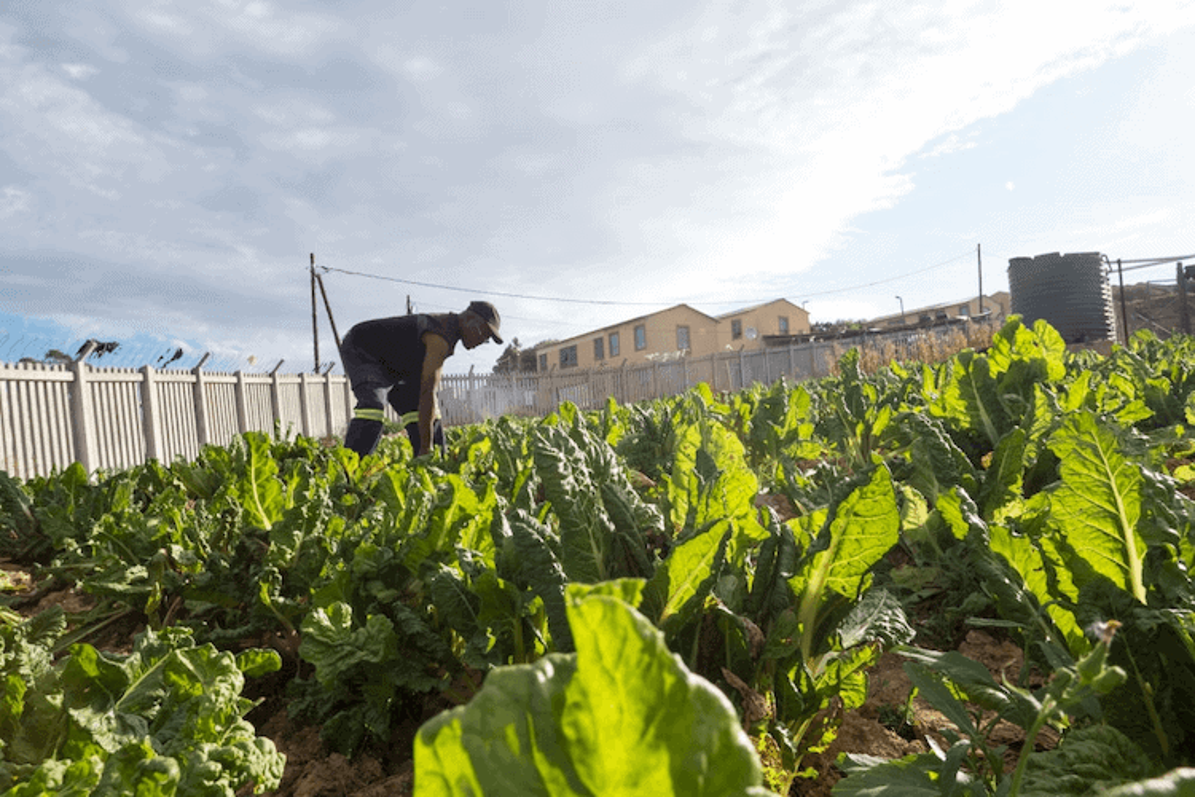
Question: Need the farther of the large green leaf seen at (848,549) and the dark work jacket seen at (402,340) from the camera.
Answer: the dark work jacket

